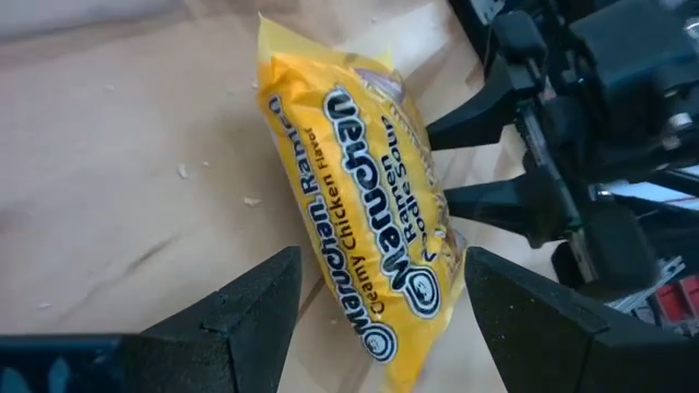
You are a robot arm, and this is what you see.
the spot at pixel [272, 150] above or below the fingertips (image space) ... above
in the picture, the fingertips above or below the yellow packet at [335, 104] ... below
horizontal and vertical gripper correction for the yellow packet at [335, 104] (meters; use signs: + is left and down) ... 0.016, -0.044
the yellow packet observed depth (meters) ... 0.131
